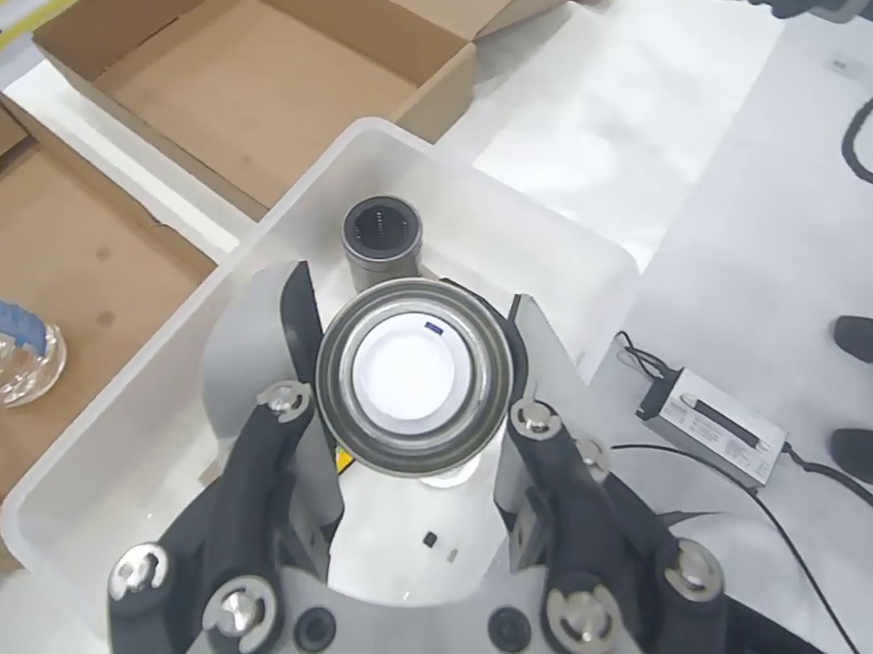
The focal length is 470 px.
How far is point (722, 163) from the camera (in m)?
1.315
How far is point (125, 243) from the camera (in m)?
0.365
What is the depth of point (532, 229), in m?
0.280
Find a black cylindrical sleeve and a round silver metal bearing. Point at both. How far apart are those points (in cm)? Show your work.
Black cylindrical sleeve: pixel (378, 238), depth ≈ 30.6 cm
Round silver metal bearing: pixel (414, 374), depth ≈ 10.9 cm
Offset across the image ≈ 6.3 cm
Depth offset = 30.6 − 10.9 = 19.7 cm
Straight-line distance = √(offset across the image² + depth offset²) = √(6.3² + 19.7²) = 20.7 cm
